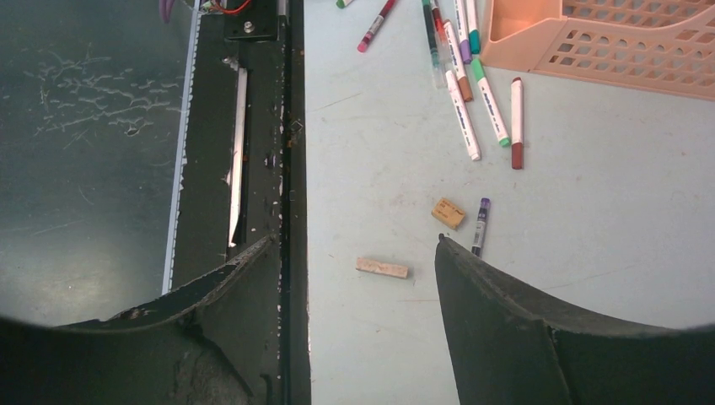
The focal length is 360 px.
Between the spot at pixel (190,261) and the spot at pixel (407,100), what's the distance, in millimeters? 319 millimeters
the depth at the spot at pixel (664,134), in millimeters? 442 millimeters
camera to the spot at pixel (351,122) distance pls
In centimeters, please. 45.1 centimeters
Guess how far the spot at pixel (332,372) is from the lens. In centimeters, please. 36.7 centimeters
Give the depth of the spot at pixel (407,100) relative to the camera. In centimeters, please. 45.9 centimeters
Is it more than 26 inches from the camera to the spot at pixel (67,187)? nope
